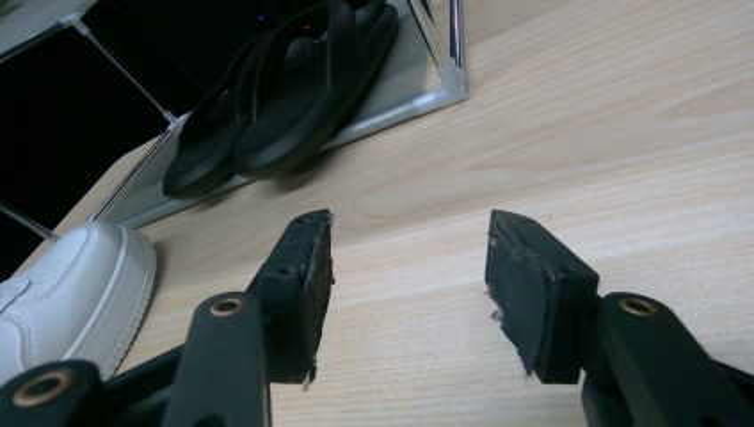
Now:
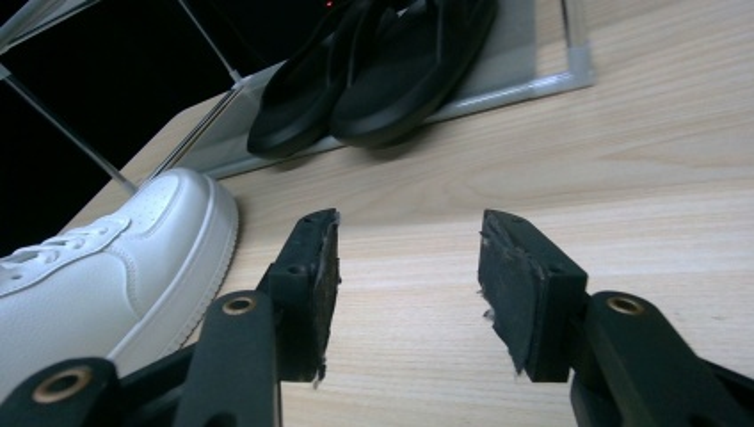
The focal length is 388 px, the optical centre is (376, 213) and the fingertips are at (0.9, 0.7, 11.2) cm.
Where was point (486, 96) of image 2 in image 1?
[376, 118]
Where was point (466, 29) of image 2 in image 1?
[361, 54]
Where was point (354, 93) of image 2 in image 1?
[258, 127]
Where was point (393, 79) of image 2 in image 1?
[294, 109]
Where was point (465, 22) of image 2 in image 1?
[358, 49]
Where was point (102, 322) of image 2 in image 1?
out of view
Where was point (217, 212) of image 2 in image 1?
[130, 261]
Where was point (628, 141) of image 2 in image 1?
[491, 150]
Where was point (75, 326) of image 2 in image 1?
out of view
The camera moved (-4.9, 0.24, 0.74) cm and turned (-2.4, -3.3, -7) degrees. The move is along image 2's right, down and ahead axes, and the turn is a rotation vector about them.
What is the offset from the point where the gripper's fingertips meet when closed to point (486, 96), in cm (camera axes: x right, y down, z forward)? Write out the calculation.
Same point in image 1: (376, 118)
Lens distortion: small
Corrected for the turn = (376, 118) rotated by (2.4, 3.3, 7) degrees = (411, 102)
Disparity in x = 411 - 486 = -75 px
Pixels from centre = 411 - 376 = 35 px
Depth = (focal length × move right - pixels from centre × move ahead) / disparity = (388 × (-4.9) - 35 × 0.74) / (-75) = (-1901.2 - 25.9) / (-75) = -1927.1 / (-75) = 25.7 cm
Right of the camera = (x - centre x) × depth / focal length = (486 - 376) × 25.7 / 388 = 7.3 cm
Down from the camera = (y - centre y) × depth / focal length = (96 - 213) × 25.7 / 388 = -7.7 cm
From the fingertips = (right, down, depth) - fingertips = (7.3, -7.7, 25.7) - (0.9, 0.7, 11.2) = (6.4, -8.4, 14.5) cm
Would the fingertips close on that exact spot? no
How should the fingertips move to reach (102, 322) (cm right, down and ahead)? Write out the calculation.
Same point in image 1: out of view, so can't triangulate
Estimated depth ≈ 20.7 cm
Right of the camera ≈ -14.8 cm
Down from the camera ≈ 5.9 cm
From the fingertips = (right, down, depth) - fingertips = (-14.8, 5.9, 20.7) - (0.9, 0.7, 11.2) = (-15.7, 5.2, 9.5) cm
Would the fingertips close on that exact spot? no
